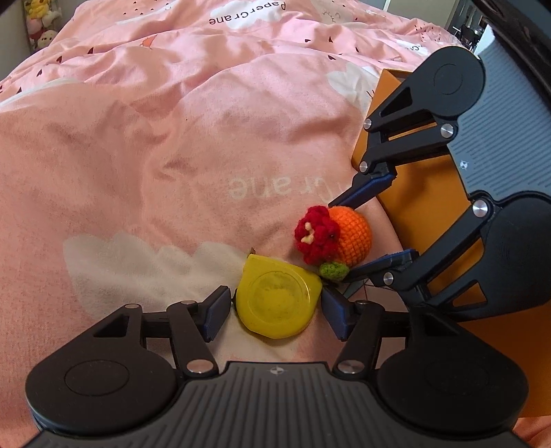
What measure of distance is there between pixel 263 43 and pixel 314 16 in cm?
32.4

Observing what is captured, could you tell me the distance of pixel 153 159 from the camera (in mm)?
195

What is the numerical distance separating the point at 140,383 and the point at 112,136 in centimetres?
18.9

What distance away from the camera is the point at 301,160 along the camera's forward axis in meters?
0.217

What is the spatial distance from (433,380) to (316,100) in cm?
26.5

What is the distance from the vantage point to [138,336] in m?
0.069

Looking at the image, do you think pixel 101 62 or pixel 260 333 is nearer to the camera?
pixel 260 333

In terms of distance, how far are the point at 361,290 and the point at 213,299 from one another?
10.4 cm

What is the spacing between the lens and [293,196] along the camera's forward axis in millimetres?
193

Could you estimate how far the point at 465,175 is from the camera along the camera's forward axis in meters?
0.087

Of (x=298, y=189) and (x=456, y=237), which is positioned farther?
(x=298, y=189)

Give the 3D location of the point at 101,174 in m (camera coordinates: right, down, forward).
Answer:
(-0.118, -0.038, 0.142)

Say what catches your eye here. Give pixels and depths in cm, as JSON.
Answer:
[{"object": "yellow tape", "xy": [277, 302], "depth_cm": 14.5}]

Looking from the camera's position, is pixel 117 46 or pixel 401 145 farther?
pixel 117 46

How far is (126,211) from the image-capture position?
15.8 cm

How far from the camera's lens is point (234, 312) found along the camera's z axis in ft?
0.500

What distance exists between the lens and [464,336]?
62 mm

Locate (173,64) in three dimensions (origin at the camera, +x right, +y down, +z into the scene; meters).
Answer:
(-0.125, -0.201, 0.247)
